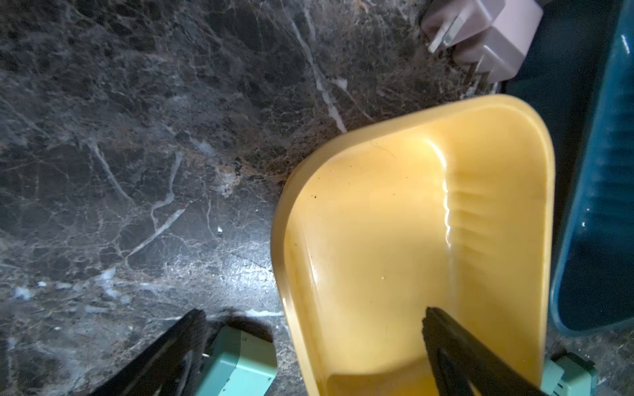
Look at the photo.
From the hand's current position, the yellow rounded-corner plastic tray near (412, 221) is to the right.
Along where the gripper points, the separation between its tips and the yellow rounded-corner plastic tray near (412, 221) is 9 cm.
